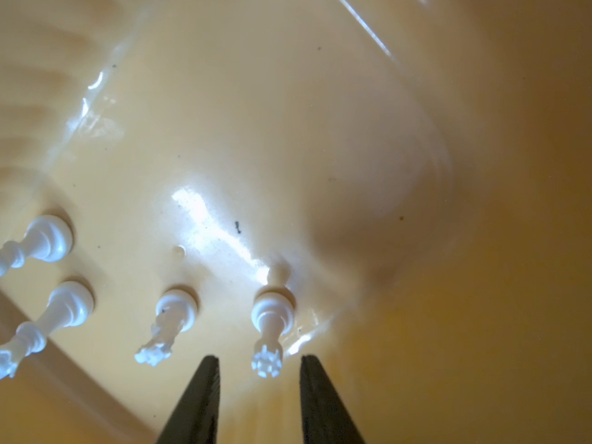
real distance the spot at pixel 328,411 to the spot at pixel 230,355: 8.2 centimeters.
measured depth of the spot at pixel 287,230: 12.3 centimeters.
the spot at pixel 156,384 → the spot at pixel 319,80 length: 15.4 centimeters.
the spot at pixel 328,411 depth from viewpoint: 7.5 centimeters.
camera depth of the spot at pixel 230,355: 14.5 centimeters.
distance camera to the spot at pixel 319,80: 10.2 centimeters.
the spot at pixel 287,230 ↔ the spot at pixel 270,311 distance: 3.4 centimeters.
